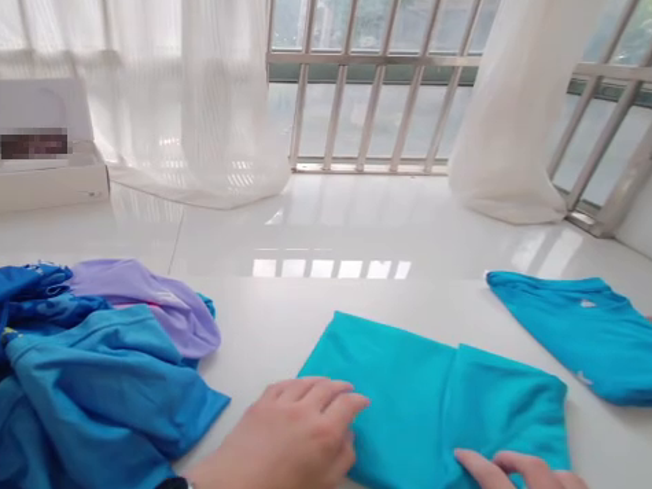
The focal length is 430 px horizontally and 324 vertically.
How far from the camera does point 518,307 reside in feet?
2.148

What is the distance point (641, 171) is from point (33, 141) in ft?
4.414

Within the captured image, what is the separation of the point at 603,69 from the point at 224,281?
1.294 metres

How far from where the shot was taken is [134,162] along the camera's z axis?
3.539ft

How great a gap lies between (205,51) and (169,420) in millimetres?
939

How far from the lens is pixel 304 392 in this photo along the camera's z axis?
1.364 ft

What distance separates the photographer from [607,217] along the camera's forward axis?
3.471 feet

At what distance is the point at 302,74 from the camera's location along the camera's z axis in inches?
40.92

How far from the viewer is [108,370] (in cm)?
33.8

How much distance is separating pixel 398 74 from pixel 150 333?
1.075 metres

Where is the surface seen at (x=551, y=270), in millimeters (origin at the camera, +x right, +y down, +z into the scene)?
(518, 65, 1183)

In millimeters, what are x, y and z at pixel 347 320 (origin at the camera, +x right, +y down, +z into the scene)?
(21, 116, 559)

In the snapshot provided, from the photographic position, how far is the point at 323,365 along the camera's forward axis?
0.498m

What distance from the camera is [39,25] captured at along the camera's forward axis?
2.598ft

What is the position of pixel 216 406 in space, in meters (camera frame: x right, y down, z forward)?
(-0.108, 0.202, 0.444)

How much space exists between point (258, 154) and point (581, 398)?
83.2 centimetres

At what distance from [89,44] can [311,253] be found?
3.554ft

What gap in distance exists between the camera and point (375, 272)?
1620 mm
